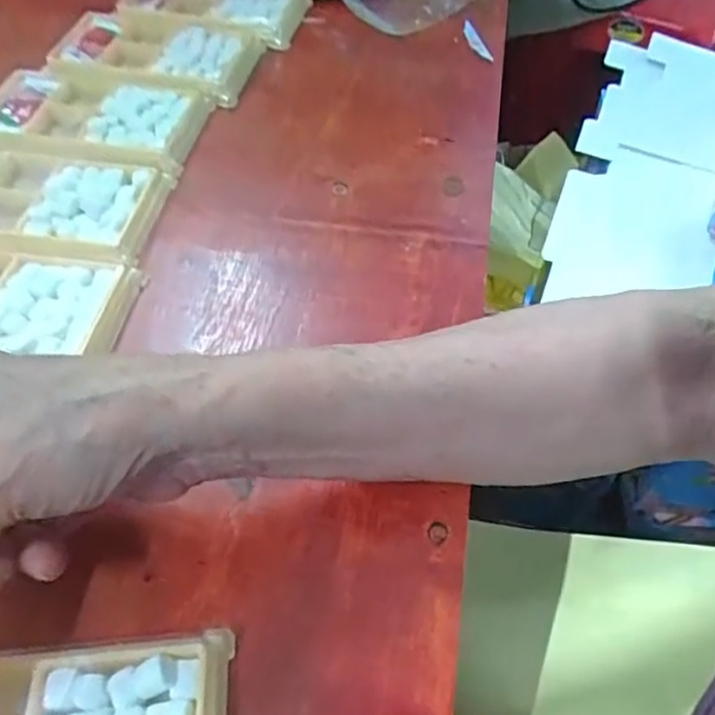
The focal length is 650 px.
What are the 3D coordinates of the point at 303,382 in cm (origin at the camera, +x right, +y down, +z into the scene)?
(-1.8, 0.9, 22.3)

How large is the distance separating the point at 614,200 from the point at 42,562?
40.7 cm

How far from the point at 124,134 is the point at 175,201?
0.06 m

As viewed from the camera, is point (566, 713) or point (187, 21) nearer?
point (566, 713)

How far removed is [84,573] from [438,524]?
0.467 ft

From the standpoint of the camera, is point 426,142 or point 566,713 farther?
point 426,142

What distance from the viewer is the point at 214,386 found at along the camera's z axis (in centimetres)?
21.6

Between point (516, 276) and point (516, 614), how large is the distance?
615mm

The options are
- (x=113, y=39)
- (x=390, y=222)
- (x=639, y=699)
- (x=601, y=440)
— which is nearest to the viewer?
(x=601, y=440)

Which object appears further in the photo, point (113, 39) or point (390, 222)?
point (113, 39)

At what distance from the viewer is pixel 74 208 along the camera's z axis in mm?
374

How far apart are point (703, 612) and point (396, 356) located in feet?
0.83

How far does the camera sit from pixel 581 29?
0.97 metres

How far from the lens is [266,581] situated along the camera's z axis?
262mm

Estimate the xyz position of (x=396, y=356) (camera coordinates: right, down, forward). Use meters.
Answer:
(0.015, 0.000, 0.240)

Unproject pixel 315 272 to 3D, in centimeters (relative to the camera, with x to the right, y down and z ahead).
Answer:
(-2.3, -4.6, 36.5)

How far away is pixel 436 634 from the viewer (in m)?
0.24

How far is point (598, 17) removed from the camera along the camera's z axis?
3.215ft

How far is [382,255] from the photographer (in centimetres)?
37.2

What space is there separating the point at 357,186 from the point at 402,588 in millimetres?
248

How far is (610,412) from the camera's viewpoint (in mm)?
246

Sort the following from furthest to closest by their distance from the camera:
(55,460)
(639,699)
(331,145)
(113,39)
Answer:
(113,39), (331,145), (639,699), (55,460)

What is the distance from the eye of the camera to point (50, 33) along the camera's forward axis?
0.53m
